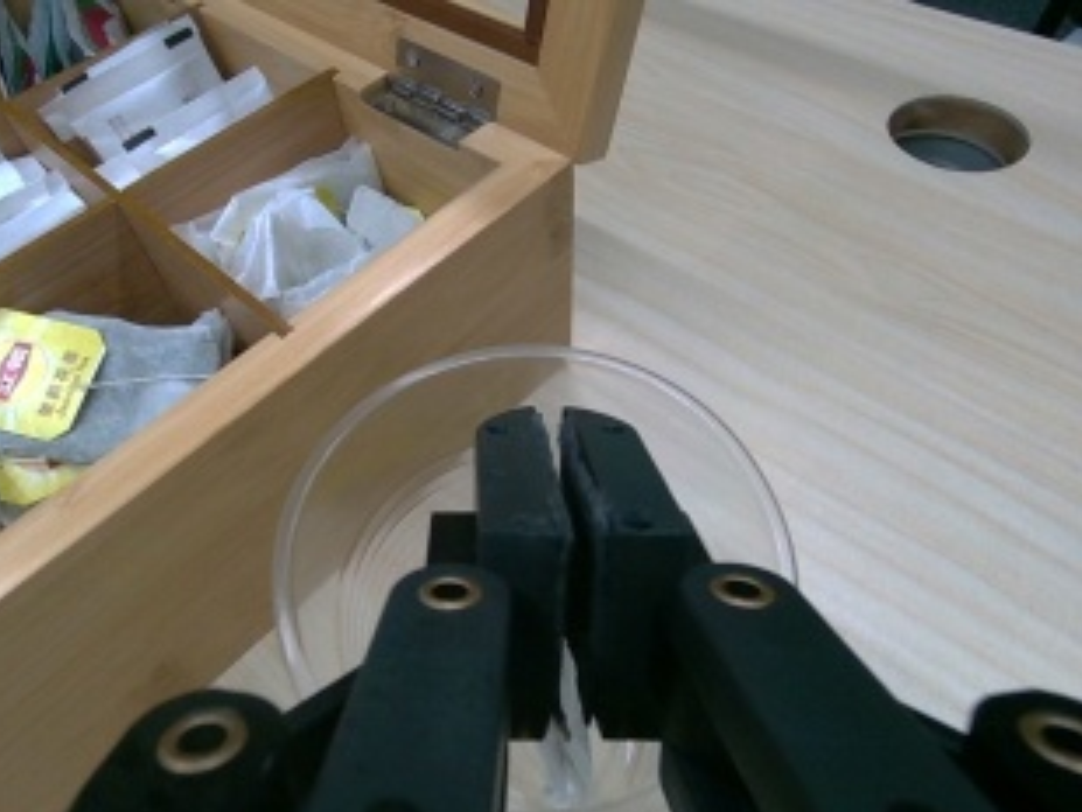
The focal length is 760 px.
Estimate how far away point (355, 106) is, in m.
0.213
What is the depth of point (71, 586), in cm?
13.8
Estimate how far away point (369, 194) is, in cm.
21.2
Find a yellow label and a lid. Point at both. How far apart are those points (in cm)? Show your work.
Yellow label: pixel (33, 358), depth: about 17.4 cm
Lid: pixel (548, 47), depth: about 17.7 cm
Difference in the image plane: about 13.9 cm
Depth difference = 17.7 - 17.4 = 0.3 cm
Distance = sqrt(difference in the image plane^2 + depth difference^2) = sqrt(13.9^2 + 0.3^2) = 13.9 cm
